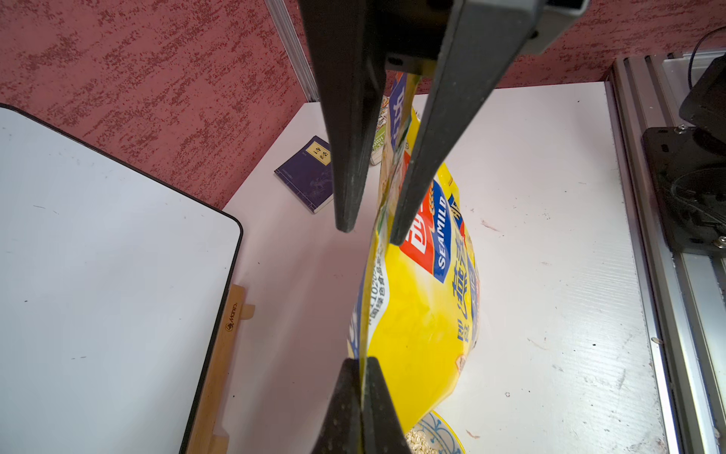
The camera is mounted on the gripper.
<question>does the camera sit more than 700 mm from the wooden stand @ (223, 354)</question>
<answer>No.</answer>
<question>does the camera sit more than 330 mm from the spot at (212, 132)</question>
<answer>Yes.</answer>
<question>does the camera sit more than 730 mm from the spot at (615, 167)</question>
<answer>No.</answer>
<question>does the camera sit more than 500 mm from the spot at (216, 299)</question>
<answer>No.</answer>
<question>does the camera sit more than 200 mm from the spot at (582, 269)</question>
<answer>Yes.</answer>
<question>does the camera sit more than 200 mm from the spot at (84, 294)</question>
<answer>Yes.</answer>
